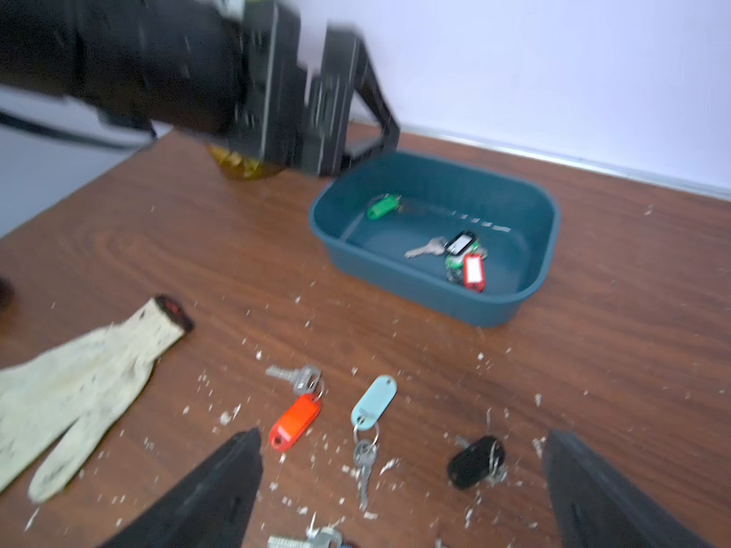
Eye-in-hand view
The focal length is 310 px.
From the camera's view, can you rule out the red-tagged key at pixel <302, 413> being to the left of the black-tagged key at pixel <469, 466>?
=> no
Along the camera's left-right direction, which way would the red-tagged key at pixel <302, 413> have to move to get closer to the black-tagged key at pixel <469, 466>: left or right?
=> right
